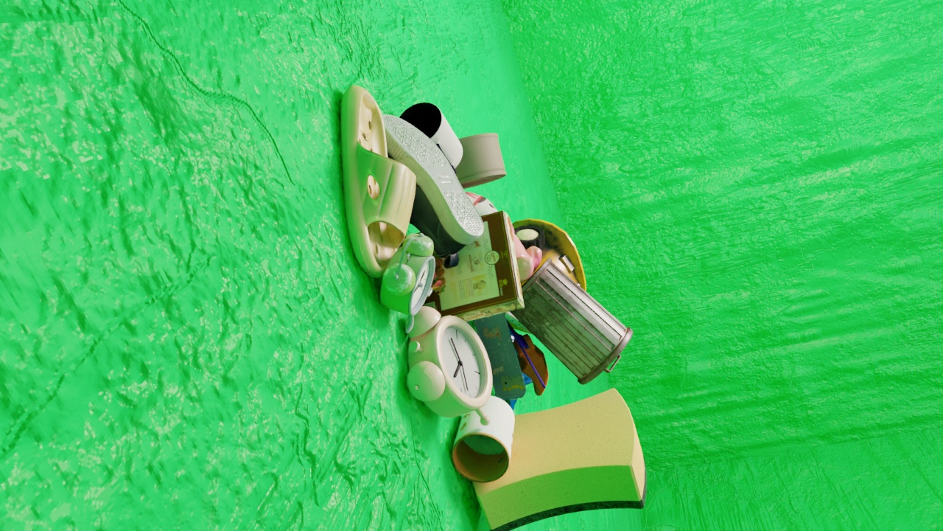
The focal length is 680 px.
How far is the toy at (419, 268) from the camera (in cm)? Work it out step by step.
Opposite edges: (410, 234), (417, 311)
Physical size parallel to the image plane ≈ 10.8 cm
Apparent size = √((417 − 410)² + (311 − 234)²) = 77 px
Distance from the camera = focal length × physical size / apparent size = 680 × 10.8 / 77 = 95.4 cm
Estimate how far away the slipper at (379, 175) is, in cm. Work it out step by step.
Opposite edges: (363, 88), (373, 277)
Physical size parallel to the image plane ≈ 23.9 cm
Apparent size = √((373 − 363)² + (277 − 88)²) = 189 px
Distance from the camera = focal length × physical size / apparent size = 680 × 23.9 / 189 = 86.0 cm
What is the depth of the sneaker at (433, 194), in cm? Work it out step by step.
Opposite edges: (383, 114), (458, 251)
Physical size parallel to the image plane ≈ 22.4 cm
Apparent size = √((458 − 383)² + (251 − 114)²) = 156 px
Distance from the camera = focal length × physical size / apparent size = 680 × 22.4 / 156 = 97.6 cm
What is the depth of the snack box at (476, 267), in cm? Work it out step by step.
Opposite edges: (481, 216), (481, 318)
Physical size parallel to the image plane ≈ 15.0 cm
Apparent size = 318 − 216 = 102 px
Distance from the camera = focal length × physical size / apparent size = 680 × 15.0 / 102 = 100.0 cm
